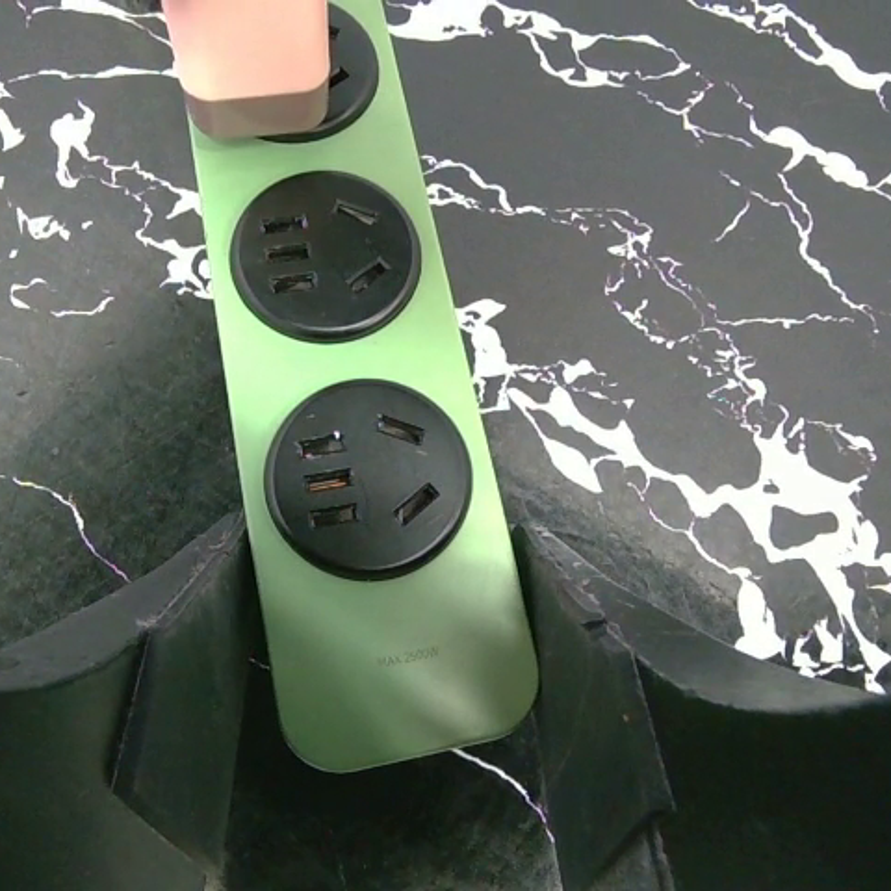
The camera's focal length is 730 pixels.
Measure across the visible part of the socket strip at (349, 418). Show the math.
Physical size ≈ 11.7 cm
Edges: (291, 146), (421, 754)
Size in the image = √((421 − 291)² + (754 − 146)²) = 622 px
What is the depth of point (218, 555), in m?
0.12
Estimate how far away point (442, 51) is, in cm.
19.2
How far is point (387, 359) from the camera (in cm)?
13.5
